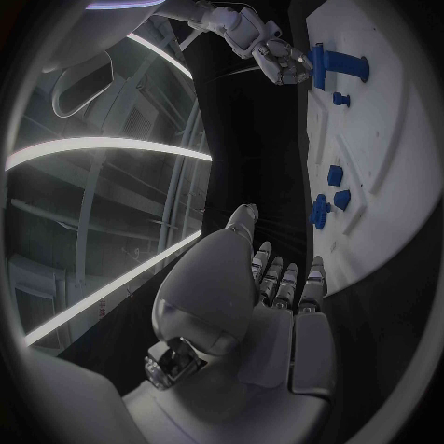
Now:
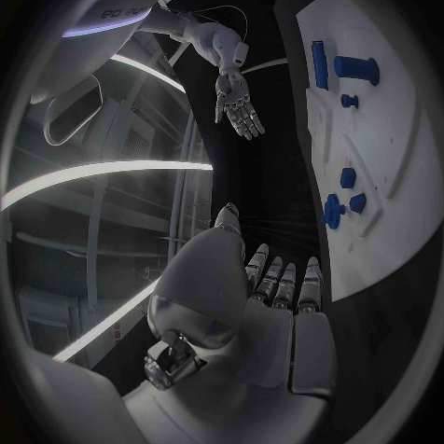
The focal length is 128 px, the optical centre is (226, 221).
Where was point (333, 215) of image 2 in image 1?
[320, 214]
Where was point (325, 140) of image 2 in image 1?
[318, 141]
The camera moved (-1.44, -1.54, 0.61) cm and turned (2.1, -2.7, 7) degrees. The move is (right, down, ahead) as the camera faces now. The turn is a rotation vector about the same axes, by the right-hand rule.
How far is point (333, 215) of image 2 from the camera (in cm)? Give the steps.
Same point in image 1: (320, 214)
Lens distortion: too large to triangulate
Depth by eye ≈ 17.4 cm
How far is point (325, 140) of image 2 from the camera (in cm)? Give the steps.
Same point in image 1: (318, 141)
Lens distortion: too large to triangulate
Depth by eye ≈ 17.2 cm
